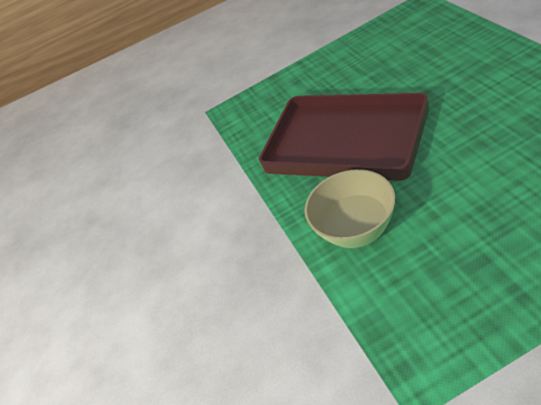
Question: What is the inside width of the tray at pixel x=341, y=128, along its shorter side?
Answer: 7.9 centimeters

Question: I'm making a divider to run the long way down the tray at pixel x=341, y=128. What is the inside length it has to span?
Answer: 11.6 centimeters

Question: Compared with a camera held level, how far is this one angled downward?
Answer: 44 degrees

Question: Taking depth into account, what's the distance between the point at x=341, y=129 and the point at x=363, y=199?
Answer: 8.3 centimeters

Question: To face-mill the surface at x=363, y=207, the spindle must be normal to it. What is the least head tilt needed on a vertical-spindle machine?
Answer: 0 degrees

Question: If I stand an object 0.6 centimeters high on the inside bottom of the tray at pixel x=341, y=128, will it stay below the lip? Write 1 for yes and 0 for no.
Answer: 1

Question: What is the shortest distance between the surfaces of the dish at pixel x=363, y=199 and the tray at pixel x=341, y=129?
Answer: 1.3 centimeters

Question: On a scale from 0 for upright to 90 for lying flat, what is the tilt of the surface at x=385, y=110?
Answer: 90 degrees

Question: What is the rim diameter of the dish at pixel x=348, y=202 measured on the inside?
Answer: 5.7 centimeters

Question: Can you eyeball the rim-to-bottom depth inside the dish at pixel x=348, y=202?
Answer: 1.8 centimeters

